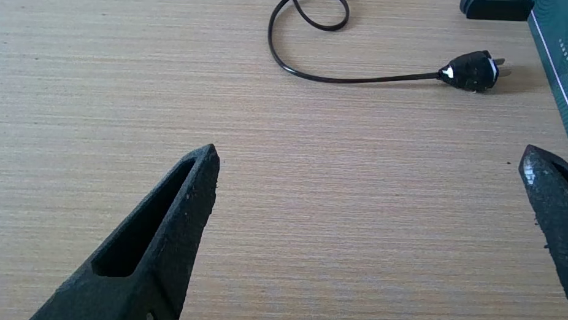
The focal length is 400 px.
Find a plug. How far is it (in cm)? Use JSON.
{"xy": [469, 74], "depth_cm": 34.7}
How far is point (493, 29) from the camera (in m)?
0.404
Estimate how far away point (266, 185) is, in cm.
29.9
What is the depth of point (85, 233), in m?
0.271
